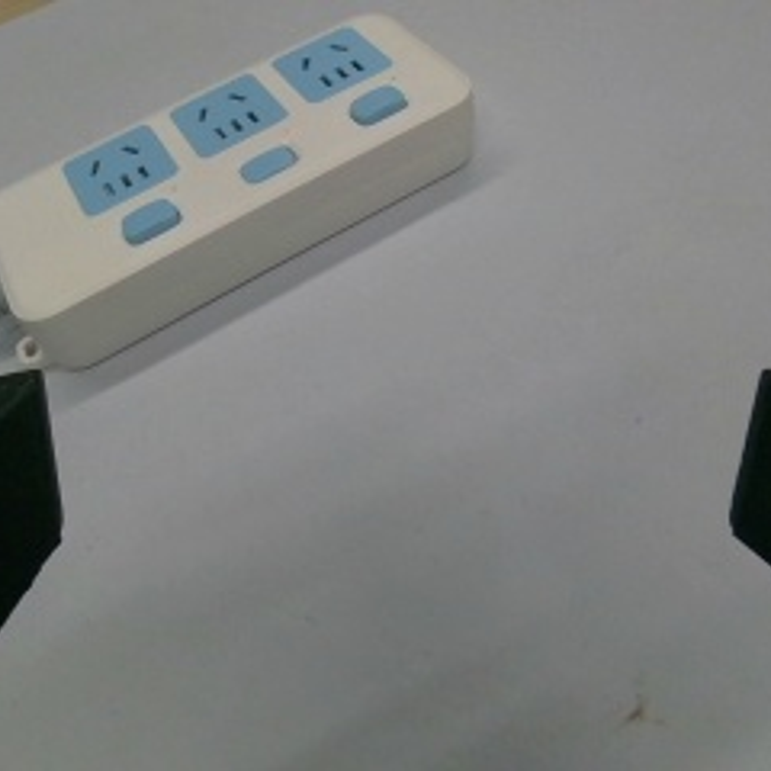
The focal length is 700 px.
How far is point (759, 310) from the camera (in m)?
0.199
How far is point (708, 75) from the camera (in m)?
0.255
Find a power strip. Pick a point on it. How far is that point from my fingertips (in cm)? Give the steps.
Where the fingertips would meet: pixel (406, 398), depth ~ 11.2 cm
Power strip: pixel (146, 223), depth ~ 21.4 cm
Forward = object depth - fingertip depth = 21.4 - 11.2 = 10.2 cm
Right of the fingertips ~ -7.1 cm
Down from the fingertips ~ -5.2 cm
Distance = sqrt(forward**2 + right**2 + down**2) = sqrt(10.2**2 + (-7.1)**2 + (-5.2)**2) = 13.5 cm
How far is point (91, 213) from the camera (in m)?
0.225
